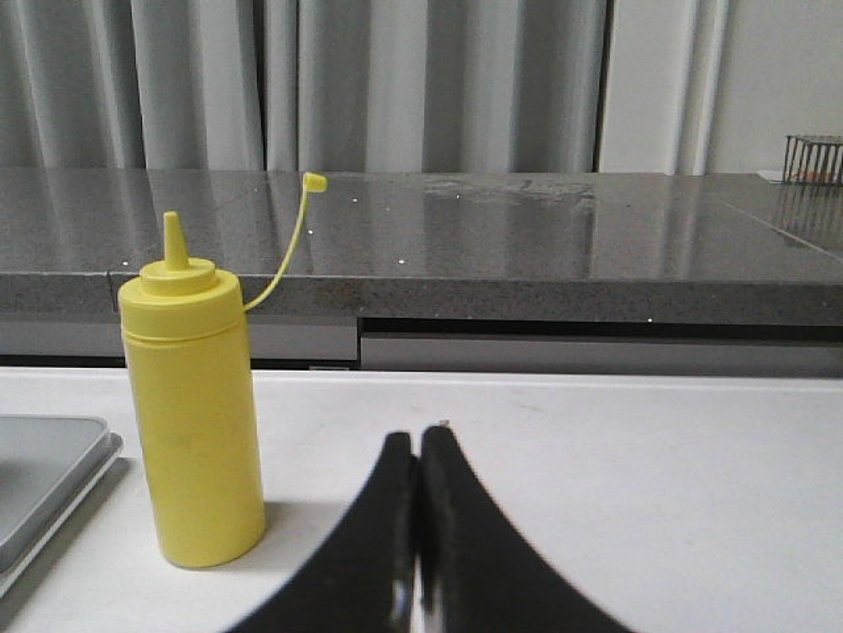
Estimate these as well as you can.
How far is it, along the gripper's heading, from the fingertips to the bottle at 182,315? Around 7.9 inches forward.
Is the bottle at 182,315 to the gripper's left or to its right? Left!
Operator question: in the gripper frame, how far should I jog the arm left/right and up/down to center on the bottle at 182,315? Shift 4.8 inches left and 1.9 inches down.
